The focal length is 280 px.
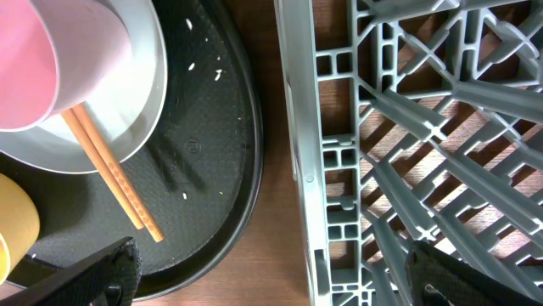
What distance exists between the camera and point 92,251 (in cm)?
28.0

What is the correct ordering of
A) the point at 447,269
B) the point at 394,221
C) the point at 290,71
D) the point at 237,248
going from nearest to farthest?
1. the point at 447,269
2. the point at 290,71
3. the point at 394,221
4. the point at 237,248

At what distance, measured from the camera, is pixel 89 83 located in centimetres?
15.2

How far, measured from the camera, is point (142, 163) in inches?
9.35

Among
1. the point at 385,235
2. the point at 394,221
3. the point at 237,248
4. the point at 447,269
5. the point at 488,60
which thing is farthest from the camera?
the point at 237,248

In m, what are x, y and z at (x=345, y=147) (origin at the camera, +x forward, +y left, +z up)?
(0.202, -0.056, 0.004)

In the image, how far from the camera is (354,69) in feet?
0.597

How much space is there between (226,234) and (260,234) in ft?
0.114

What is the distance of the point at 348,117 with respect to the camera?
0.680ft

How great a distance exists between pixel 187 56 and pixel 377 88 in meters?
0.135

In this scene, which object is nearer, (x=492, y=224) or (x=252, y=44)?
(x=252, y=44)

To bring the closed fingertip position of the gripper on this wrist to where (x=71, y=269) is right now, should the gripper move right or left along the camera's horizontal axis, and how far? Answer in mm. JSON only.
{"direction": "left", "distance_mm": 50}

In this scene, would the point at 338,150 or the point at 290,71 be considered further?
the point at 338,150

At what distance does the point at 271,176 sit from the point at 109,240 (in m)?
0.179

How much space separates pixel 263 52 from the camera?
0.200 meters

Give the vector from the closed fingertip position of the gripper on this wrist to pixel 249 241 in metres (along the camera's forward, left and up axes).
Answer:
(0.169, 0.018, -0.051)

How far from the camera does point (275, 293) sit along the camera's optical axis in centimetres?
28.5

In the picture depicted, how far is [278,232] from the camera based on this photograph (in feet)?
0.843

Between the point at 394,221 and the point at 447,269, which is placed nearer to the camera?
the point at 447,269

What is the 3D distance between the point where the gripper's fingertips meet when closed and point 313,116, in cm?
5.4

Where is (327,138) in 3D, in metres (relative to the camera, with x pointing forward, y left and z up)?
(0.204, -0.043, 0.010)

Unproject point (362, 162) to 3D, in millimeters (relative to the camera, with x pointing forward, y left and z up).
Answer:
(218, -74, -8)

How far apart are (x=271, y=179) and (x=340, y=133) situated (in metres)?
0.070

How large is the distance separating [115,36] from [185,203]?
143 millimetres

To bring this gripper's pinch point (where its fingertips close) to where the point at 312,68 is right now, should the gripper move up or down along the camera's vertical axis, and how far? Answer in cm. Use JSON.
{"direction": "up", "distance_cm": 6.6}

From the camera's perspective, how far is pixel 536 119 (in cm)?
12.4

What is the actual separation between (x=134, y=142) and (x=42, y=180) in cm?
11.6
